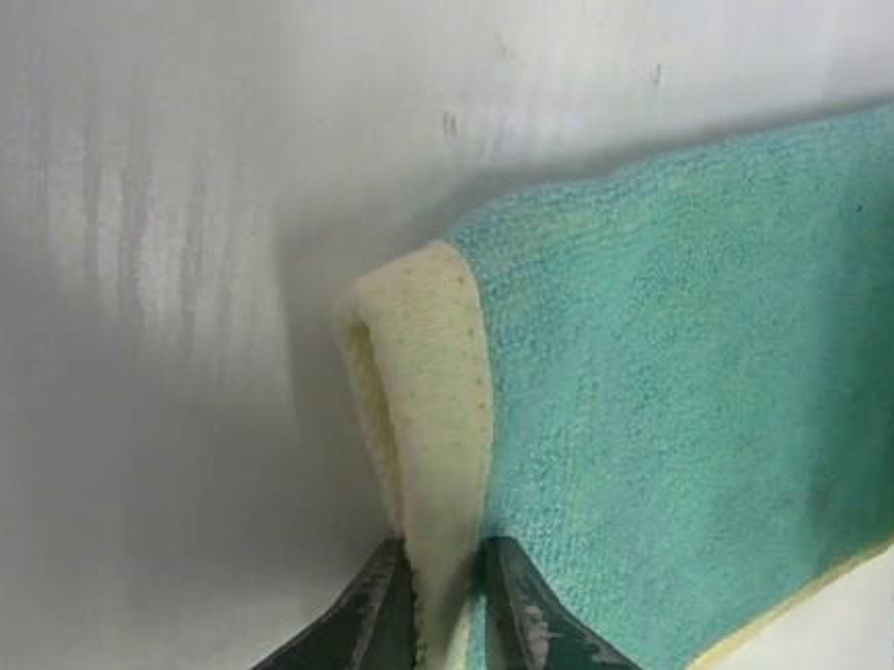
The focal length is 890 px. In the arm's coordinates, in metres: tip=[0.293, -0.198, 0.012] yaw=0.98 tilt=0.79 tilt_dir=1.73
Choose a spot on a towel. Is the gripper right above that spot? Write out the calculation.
Towel: at (658, 364)
Where the gripper would land: (432, 546)
Error right in the picture ~ 0.040 m
Error up in the picture ~ 0.029 m
Picture right, in the arm's axes = (cos(yaw), sin(yaw)) = (cos(0.98), sin(0.98)) = (0.557, 0.830)
Picture up, in the arm's axes = (-sin(yaw), cos(yaw)) = (-0.830, 0.557)
Move = error right * picture right + error up * picture up = 0.040 * (0.557, 0.830) + 0.029 * (-0.830, 0.557) = (-0.002, 0.049) m
Target = tip + move = (0.293, -0.198) + (-0.002, 0.049) = (0.291, -0.149) m
Length of the move = sqrt((-0.002)**2 + 0.049**2) = 0.049 m
Lined up (within 0.02 m)? 0.049 >= 0.02, so no
